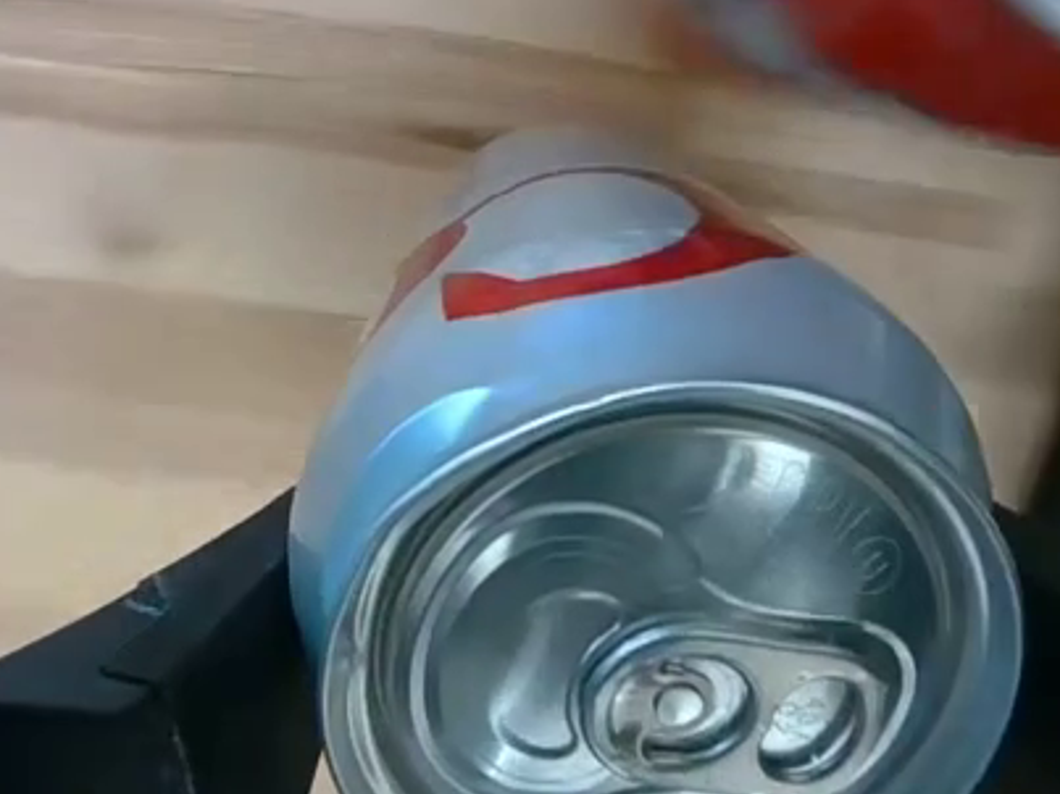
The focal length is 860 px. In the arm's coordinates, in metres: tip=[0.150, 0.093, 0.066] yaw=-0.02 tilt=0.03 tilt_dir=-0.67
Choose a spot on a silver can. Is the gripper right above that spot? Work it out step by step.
Silver can: pixel (653, 587)
Going straight down, the gripper lands at: (634, 517)
Gap right in the picture ~ -0.002 m
Gap up in the picture ~ 0.014 m (measured parallel to the ground, though from here the point appears below the landing spot)
Picture right, in the arm's axes = (cos(yaw), sin(yaw)) = (cos(-0.02), sin(-0.02)) = (1.000, -0.020)
Picture up, in the arm's axes = (-sin(yaw), cos(yaw)) = (0.020, 1.000)
Move = gap right * picture right + gap up * picture up = -0.002 * (1.000, -0.020) + 0.014 * (0.020, 1.000) = (-0.002, 0.014) m
Goal = tip + move = (0.150, 0.093) + (-0.002, 0.014) = (0.148, 0.107) m
Distance to move = sqrt((-0.002)**2 + 0.014**2) = 0.014 m
Lined up (within 0.02 m)? 0.014 < 0.02, so yes
